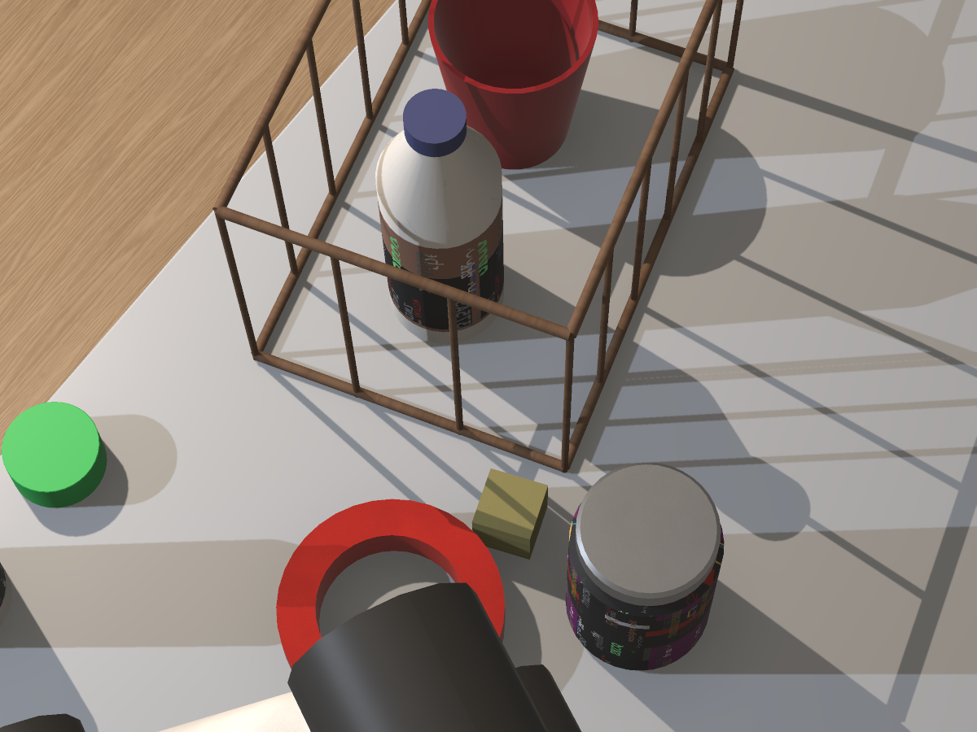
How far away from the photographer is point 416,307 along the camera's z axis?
1.191m

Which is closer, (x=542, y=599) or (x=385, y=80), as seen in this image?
(x=542, y=599)

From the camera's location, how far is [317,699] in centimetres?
80.2

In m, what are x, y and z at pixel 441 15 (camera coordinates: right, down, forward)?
(-0.025, -0.187, 1.203)

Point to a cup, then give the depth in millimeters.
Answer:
[515,61], 1278 millimeters

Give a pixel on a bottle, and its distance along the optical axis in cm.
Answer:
[441, 215], 109.8 cm

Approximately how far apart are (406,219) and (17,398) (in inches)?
39.04

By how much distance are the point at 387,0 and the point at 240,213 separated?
1152 mm

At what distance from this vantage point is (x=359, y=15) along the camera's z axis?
117.8 cm

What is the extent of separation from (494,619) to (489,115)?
0.269 meters

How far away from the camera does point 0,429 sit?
2.002 meters

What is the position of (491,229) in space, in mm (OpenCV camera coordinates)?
(1, -69, 1131)

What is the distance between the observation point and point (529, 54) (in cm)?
127.1

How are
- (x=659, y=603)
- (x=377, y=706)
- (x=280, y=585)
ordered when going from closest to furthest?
(x=377, y=706), (x=659, y=603), (x=280, y=585)

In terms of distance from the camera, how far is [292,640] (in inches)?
44.52

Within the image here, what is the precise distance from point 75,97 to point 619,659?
1.183 meters

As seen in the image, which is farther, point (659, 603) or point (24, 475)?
point (24, 475)

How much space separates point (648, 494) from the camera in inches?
41.88

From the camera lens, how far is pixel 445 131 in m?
1.061
